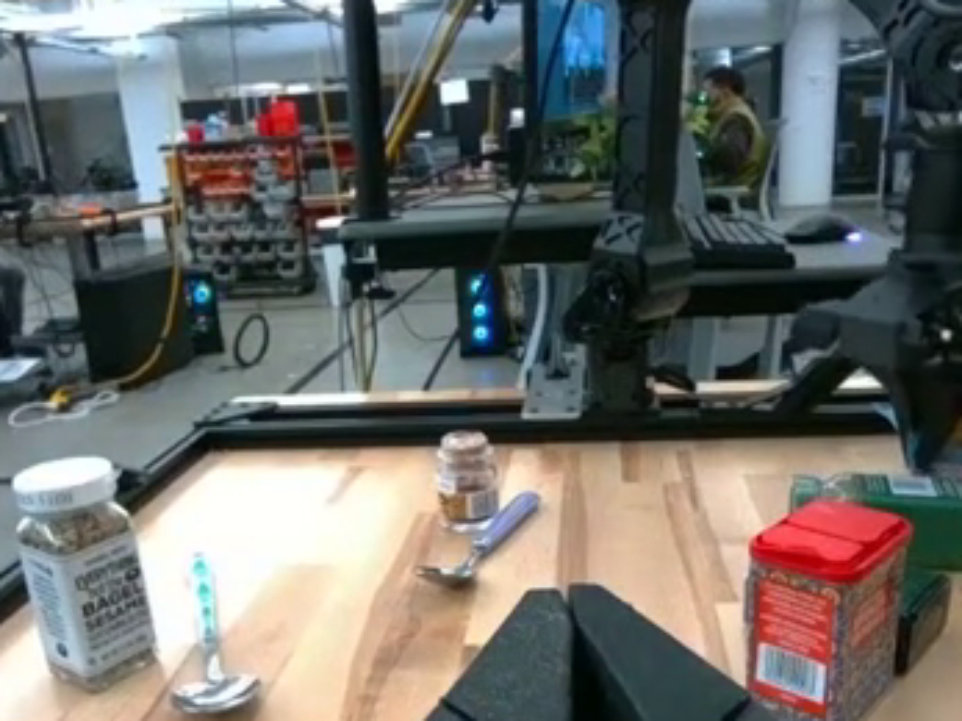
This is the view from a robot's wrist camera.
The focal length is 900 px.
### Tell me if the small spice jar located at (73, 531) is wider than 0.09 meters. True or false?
False.

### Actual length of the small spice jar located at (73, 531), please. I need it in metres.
0.115 meters.

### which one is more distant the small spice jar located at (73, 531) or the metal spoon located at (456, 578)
The metal spoon.

